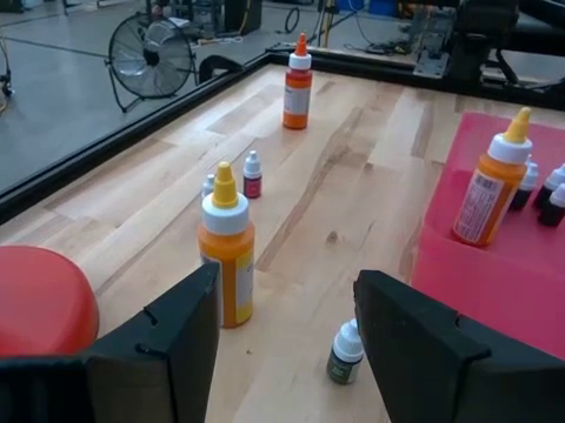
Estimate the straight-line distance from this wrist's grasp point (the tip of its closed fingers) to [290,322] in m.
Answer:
0.18

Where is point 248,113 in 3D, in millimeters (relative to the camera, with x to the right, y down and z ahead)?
(-52, -148, 575)

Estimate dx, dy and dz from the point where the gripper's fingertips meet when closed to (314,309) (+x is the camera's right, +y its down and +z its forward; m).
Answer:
(0.021, 0.054, 0.179)

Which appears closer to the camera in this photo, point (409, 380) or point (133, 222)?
point (409, 380)

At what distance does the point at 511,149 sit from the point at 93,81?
2.53 m

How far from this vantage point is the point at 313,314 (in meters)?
0.28

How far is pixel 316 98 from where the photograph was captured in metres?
0.64

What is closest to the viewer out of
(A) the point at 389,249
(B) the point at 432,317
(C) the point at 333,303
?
(B) the point at 432,317

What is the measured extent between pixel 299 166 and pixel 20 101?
7.229 feet

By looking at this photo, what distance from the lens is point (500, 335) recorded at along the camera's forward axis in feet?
0.22

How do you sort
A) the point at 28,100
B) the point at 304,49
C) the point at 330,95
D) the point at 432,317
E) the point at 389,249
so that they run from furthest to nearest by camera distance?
the point at 28,100 > the point at 330,95 > the point at 304,49 > the point at 389,249 > the point at 432,317

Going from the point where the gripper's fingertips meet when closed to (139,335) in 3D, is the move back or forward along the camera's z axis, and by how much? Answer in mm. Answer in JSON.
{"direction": "back", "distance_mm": 45}

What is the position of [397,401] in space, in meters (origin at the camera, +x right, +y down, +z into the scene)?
(0.024, 0.040, 0.081)

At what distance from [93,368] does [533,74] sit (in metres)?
0.92

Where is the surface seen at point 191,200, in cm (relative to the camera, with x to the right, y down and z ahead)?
(-9.5, -1.2, 38.9)

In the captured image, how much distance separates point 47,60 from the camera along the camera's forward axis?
8.195ft

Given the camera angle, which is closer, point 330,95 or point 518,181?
point 518,181

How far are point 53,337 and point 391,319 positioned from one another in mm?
219

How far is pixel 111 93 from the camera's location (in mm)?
2163

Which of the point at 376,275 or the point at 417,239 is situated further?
the point at 417,239

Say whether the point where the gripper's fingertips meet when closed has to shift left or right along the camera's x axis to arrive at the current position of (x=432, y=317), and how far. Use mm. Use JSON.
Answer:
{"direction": "right", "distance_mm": 26}

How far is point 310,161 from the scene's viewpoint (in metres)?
0.47

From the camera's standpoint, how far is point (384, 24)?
9.600 ft

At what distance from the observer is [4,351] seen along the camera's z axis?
21.0cm

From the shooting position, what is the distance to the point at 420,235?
1.200 feet

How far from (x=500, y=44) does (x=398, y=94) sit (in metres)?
0.17

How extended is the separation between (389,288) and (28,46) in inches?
132.14
